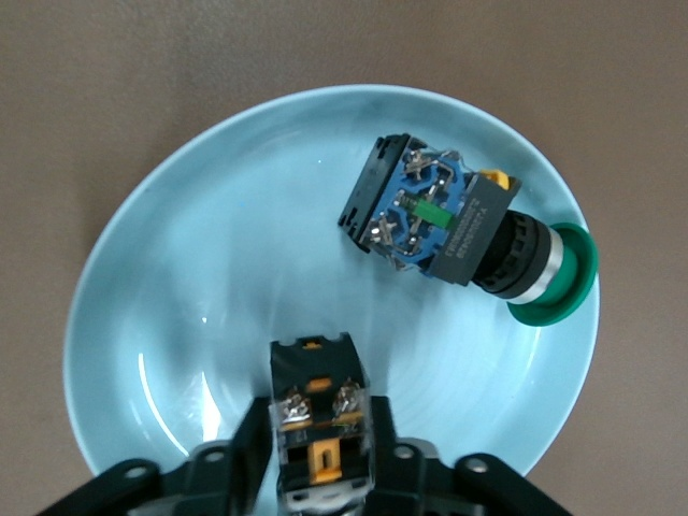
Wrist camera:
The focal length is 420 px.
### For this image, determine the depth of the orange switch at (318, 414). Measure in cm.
12.4 cm.

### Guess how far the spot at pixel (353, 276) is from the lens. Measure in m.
0.151 m.

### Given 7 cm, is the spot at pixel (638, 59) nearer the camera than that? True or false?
False.

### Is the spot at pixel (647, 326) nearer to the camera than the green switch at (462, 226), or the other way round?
The green switch at (462, 226).

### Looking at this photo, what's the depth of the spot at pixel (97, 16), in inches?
4.5 in.

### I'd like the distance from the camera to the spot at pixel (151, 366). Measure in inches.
5.6 in.

